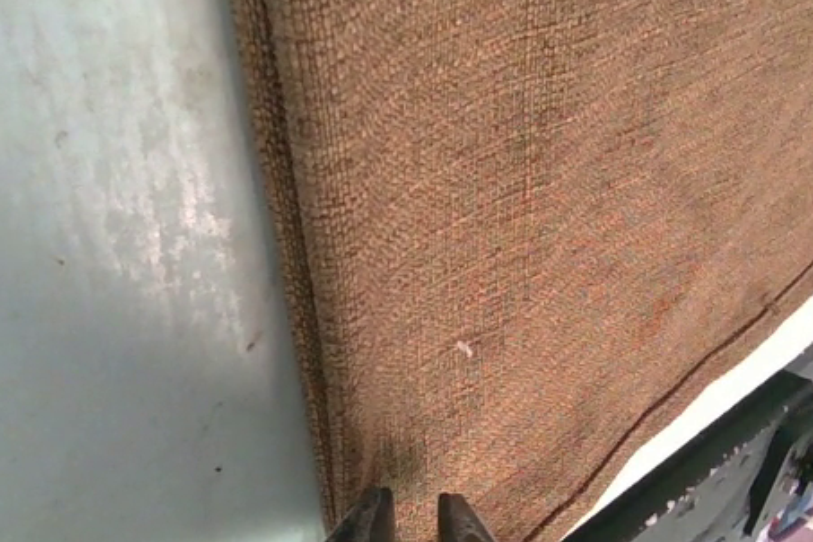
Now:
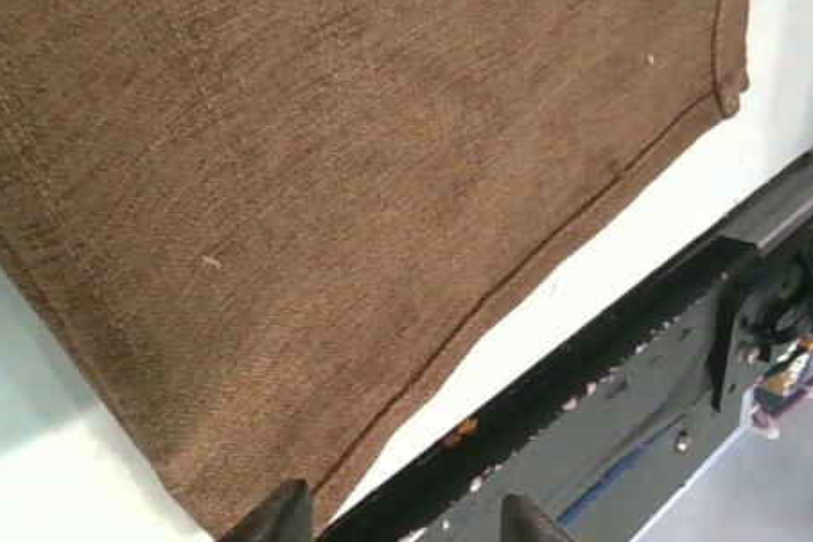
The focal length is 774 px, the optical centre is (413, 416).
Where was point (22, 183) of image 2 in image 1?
[365, 254]
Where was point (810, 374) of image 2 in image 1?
[810, 504]
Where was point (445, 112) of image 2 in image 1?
[678, 230]
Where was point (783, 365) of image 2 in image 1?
[794, 493]
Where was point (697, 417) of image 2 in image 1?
[731, 540]
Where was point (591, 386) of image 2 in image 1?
[670, 504]
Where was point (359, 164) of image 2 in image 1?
[603, 271]
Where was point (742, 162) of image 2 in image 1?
out of view
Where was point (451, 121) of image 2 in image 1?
[677, 239]
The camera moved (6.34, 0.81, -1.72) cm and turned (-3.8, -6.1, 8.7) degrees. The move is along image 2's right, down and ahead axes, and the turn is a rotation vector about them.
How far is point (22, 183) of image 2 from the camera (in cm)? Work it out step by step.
Match in image 1: (365, 254)
Lens distortion: small
With the camera's turn undone = (365, 254) rotated by (3.8, 6.1, -8.7) degrees = (419, 203)
Parallax in x = 419 - 22 = 397 px
Pixels from centre = 419 - 413 = 6 px
Depth = (focal length · move right - pixels from centre · move ahead) / parallax = (774 · 6.34 - 6 · (-1.72)) / 397 = (4907.16 - (-10.32)) / 397 = 4917.48 / 397 = 12.4 cm
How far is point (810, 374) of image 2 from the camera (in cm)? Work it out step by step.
Match in image 1: (810, 504)
Lens distortion: small
With the camera's turn undone = (810, 504) rotated by (3.8, 6.1, -8.7) degrees = (924, 385)
Parallax in x = 924 - 810 = 114 px
Pixels from centre = 924 - 413 = 511 px
Depth = (focal length · move right - pixels from centre · move ahead) / parallax = (774 · 6.34 - 511 · (-1.72)) / 114 = (4907.16 - (-878.92)) / 114 = 5786.08 / 114 = 50.8 cm
